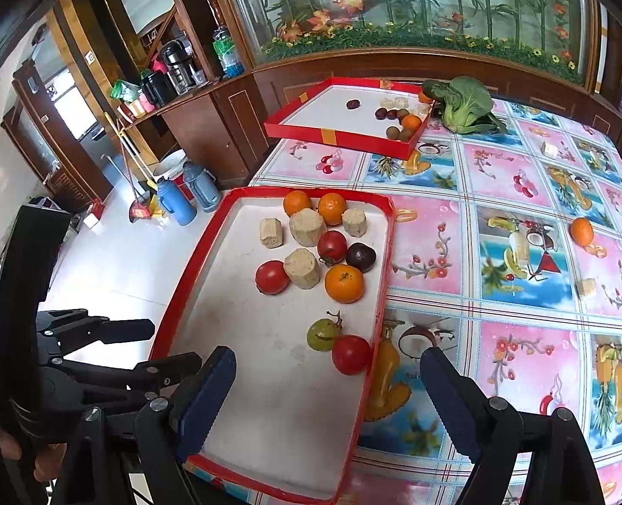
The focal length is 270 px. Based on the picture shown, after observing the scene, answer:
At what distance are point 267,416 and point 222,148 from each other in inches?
61.83

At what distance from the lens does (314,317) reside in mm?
239

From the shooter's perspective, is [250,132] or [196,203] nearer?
[250,132]

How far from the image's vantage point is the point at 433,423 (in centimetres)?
16.2

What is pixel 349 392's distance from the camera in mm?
193

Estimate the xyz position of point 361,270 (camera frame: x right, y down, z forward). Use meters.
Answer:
(0.048, 0.017, 0.247)

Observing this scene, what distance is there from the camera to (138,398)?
0.306 ft

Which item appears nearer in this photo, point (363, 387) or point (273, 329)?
point (363, 387)

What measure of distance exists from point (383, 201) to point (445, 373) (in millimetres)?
224

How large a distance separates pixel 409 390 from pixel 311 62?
4.476 ft

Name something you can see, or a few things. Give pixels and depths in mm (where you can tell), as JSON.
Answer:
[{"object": "leafy green vegetable", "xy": [466, 104], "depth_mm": 328}, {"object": "loose orange", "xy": [582, 232]}, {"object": "green tomato", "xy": [323, 334], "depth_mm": 208}, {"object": "dark plum", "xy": [361, 256], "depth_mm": 245}]

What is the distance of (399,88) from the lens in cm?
47.9

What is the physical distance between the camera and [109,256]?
1826mm

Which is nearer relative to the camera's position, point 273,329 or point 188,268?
point 273,329

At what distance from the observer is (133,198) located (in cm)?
227.6

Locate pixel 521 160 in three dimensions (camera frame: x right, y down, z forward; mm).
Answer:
(332, -158, 307)

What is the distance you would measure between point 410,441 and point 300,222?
0.228 m

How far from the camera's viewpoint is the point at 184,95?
121.6cm
